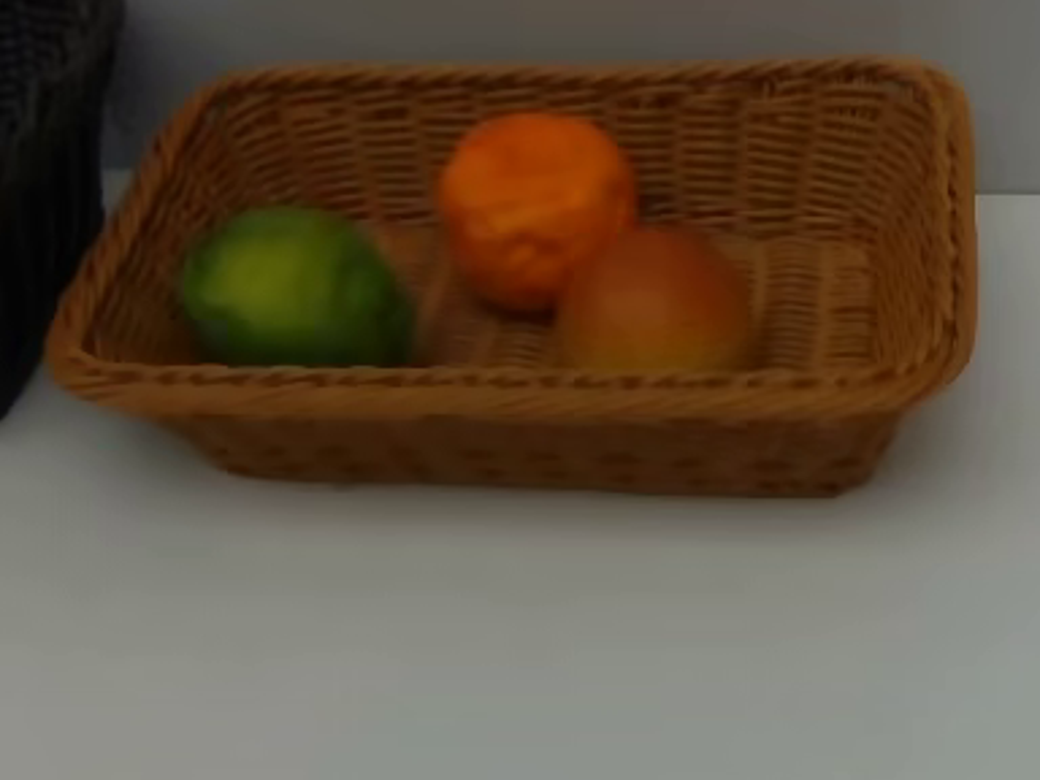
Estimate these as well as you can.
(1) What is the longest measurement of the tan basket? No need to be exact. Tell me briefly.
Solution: About 30 centimetres, I think.
